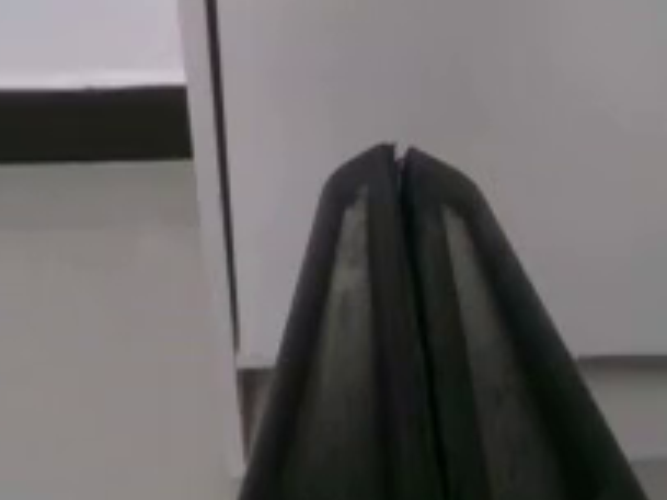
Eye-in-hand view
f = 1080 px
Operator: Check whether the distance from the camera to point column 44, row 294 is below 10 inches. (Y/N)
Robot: N
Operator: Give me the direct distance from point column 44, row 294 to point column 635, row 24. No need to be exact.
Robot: 20 inches
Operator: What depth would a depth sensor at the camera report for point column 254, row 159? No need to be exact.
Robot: 18 inches
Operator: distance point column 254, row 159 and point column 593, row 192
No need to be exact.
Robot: 6 inches
